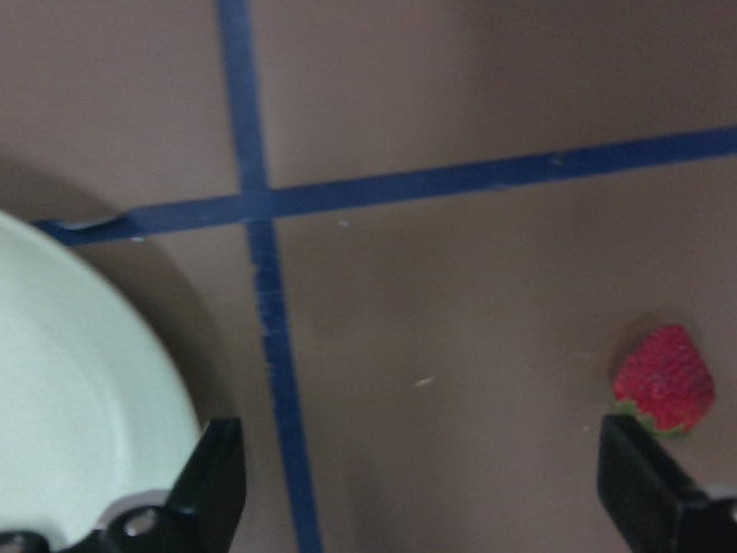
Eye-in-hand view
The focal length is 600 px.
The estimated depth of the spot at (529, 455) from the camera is 9.0 in.
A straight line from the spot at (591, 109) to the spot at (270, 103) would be 4.0 in long.
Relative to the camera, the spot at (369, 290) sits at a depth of 8.1 in.
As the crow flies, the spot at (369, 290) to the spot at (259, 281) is 1.5 in.
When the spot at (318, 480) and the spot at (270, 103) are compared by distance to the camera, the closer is the spot at (270, 103).
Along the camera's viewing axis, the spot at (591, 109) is 7.6 in out.
